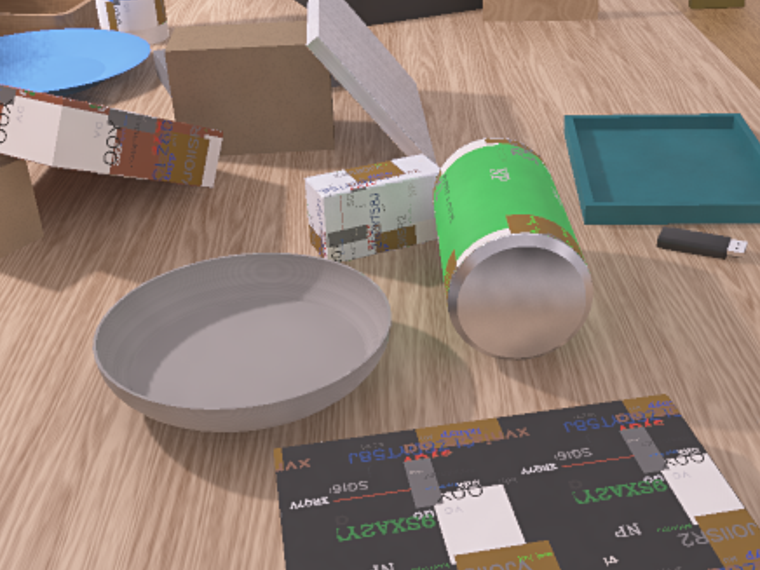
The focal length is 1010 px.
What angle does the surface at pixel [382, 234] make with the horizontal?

~90°.

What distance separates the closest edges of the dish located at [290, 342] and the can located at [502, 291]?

~26 millimetres.

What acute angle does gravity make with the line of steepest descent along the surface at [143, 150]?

~0°.

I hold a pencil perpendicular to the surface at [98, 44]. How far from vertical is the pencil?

~20°.

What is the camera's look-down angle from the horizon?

~30°.

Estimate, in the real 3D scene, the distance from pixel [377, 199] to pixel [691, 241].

~174 millimetres.

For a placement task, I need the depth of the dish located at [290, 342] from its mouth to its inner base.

~20 millimetres.

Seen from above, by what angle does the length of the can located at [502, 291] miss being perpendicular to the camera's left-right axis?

~1°.

